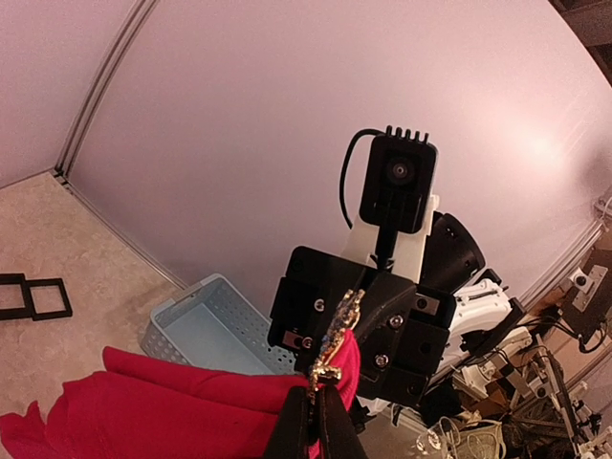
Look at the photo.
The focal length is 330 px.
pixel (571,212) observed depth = 0.55 m.
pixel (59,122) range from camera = 0.54 m.
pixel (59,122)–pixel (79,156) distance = 0.12 m.
